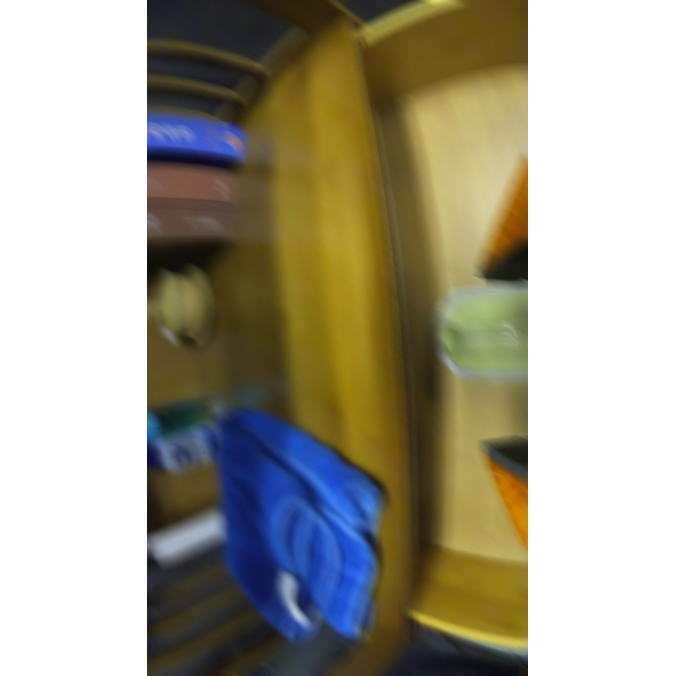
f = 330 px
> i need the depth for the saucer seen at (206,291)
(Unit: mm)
337 mm
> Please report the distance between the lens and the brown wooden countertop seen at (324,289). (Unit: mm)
222 mm
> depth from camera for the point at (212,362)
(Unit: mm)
380 mm
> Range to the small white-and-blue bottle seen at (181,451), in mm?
343 mm
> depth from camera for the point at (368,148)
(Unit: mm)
179 mm
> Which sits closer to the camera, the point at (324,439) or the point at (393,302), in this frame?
the point at (393,302)
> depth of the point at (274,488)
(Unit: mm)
204 mm
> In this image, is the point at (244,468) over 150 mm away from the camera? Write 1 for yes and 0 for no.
1
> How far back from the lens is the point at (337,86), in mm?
190 mm
